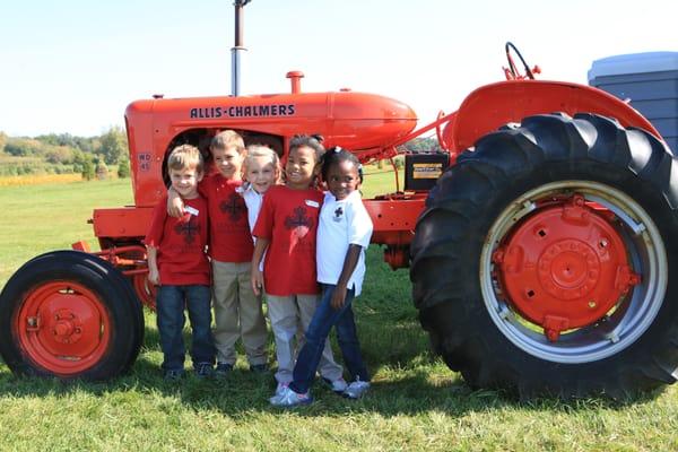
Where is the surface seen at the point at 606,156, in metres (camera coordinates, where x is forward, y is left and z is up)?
(2.71, -1.16, 0.30)

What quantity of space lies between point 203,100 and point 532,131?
2.06 m

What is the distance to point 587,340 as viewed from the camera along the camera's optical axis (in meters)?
2.97

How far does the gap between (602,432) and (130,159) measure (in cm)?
299

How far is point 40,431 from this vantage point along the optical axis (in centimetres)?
272

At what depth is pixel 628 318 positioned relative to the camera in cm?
292

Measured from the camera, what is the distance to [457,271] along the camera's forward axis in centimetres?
277

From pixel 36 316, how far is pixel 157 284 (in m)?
0.65

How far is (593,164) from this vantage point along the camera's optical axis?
2.72 m

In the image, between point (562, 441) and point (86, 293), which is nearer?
point (562, 441)

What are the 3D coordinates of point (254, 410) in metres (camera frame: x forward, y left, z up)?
(2.89, 0.39, -0.86)

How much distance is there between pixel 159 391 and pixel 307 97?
1891mm

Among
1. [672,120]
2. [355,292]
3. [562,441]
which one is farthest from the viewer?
[672,120]

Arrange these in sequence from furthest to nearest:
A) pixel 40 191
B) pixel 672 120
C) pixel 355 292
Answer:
pixel 40 191 → pixel 672 120 → pixel 355 292

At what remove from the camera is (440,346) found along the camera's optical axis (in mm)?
2871

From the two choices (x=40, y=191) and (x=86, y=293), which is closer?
(x=86, y=293)

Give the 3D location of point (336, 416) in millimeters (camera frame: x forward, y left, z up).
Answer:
(2834, 13, -865)

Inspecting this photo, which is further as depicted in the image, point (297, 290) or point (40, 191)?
point (40, 191)

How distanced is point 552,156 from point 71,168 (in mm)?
63383

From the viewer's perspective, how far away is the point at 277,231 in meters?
3.07

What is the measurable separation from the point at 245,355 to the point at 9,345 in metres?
1.28

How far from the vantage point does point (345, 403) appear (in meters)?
2.97

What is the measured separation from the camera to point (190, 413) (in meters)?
2.87
